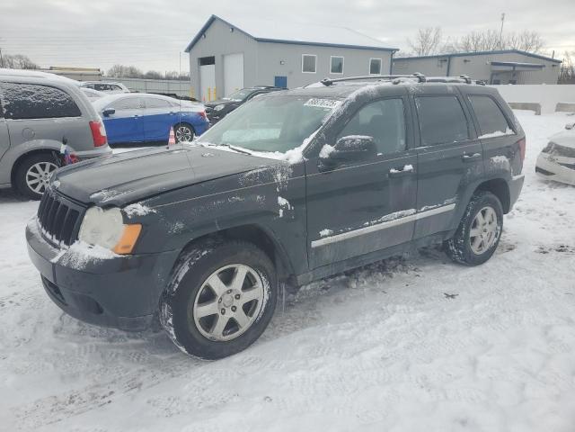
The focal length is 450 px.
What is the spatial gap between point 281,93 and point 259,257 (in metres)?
1.90

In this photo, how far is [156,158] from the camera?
344cm

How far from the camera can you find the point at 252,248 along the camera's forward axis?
303 cm

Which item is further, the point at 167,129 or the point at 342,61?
the point at 342,61

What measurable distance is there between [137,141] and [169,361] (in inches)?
395

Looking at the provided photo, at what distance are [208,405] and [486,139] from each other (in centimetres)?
360

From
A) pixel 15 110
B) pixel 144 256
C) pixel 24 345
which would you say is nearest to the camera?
pixel 144 256

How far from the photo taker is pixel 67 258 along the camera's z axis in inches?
106

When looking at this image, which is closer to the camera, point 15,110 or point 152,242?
point 152,242

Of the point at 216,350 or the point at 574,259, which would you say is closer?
the point at 216,350

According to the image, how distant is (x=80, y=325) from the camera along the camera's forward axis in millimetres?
3412

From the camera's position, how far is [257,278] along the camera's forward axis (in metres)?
3.10

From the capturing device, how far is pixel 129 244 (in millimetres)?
2580

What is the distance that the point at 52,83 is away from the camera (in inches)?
263

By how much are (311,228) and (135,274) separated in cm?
127

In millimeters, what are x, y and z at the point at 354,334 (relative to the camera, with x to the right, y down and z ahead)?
(499, 880, 3365)

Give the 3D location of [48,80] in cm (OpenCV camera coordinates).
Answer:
(-353, -200, 668)

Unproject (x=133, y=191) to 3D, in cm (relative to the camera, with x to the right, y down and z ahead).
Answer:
(-92, -15, 270)

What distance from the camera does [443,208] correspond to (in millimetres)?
4195

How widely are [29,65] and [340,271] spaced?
76627 millimetres

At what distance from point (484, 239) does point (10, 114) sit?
6.45m

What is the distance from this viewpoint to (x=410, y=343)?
10.6 feet

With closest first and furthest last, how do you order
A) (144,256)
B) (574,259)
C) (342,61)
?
(144,256) < (574,259) < (342,61)
